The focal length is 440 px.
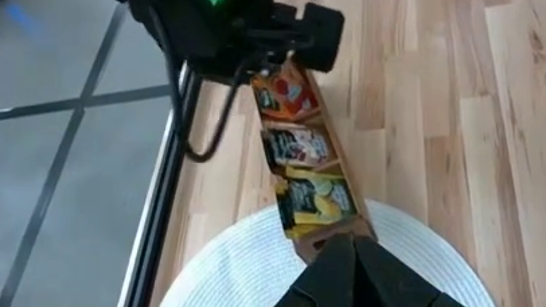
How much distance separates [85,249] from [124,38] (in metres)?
1.220

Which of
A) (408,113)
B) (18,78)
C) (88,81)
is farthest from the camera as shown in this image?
(18,78)

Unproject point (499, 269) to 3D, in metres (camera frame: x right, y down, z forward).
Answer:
(0.213, 0.109, 0.382)

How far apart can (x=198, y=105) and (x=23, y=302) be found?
1.540m

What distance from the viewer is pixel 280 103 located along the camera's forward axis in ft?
1.675

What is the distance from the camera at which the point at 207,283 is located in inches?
19.34

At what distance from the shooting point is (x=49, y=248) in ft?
6.110

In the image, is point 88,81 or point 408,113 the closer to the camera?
point 408,113

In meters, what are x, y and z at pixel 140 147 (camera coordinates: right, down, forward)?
(-0.571, -0.023, 1.976)

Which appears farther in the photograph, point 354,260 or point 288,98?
point 288,98

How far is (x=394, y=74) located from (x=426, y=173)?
0.496 ft

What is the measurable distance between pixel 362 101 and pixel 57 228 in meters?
1.735

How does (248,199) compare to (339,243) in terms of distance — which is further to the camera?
(248,199)

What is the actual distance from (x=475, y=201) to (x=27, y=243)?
1.977 m

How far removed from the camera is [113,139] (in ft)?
6.789

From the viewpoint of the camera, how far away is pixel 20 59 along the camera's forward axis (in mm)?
2767

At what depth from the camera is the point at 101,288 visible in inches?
65.03

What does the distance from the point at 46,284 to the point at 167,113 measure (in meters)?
0.848

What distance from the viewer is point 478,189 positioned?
43.1 cm

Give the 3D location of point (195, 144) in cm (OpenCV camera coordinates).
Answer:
(-10.5, -1.1, 62.0)

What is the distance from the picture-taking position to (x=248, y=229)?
0.510 meters

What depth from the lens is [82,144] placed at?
2.137m

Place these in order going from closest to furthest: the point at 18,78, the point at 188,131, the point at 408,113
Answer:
1. the point at 408,113
2. the point at 188,131
3. the point at 18,78
